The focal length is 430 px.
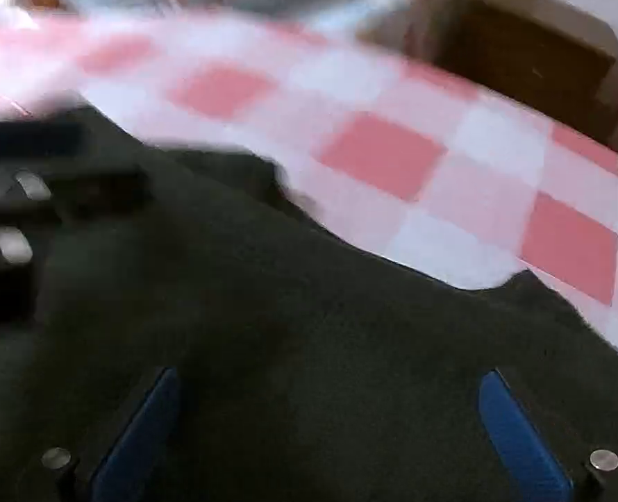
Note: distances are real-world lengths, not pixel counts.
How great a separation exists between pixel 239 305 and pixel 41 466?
3.41 inches

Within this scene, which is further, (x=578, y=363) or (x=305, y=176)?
(x=305, y=176)

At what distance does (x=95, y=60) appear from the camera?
0.932 feet

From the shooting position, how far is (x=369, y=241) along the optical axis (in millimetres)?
186

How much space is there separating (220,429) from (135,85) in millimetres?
237

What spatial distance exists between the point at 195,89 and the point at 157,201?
12.1 centimetres

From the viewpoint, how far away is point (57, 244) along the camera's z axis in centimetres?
14.9

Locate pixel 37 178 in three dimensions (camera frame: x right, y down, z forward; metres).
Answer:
(-0.070, -0.018, 0.092)

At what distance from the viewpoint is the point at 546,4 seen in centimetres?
105.8

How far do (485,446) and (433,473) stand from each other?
1.9 cm

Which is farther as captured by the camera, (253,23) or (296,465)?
(253,23)

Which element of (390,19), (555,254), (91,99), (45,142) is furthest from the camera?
(390,19)

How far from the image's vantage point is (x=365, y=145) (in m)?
0.224

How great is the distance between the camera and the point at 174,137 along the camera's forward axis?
22.6cm

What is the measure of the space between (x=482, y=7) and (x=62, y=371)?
1.290 meters

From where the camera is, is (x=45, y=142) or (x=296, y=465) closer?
(x=296, y=465)

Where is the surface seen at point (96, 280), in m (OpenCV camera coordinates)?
(-0.078, 0.011, 0.143)

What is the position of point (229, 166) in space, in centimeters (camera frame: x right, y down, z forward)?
(-3.7, -3.9, 19.6)

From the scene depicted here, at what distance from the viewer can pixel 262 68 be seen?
26.9cm

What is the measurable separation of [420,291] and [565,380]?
0.064 meters

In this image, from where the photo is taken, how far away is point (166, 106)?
0.244 metres

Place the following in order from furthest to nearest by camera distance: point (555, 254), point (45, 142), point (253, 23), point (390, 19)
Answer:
point (390, 19) > point (253, 23) > point (555, 254) > point (45, 142)

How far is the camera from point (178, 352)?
128 mm
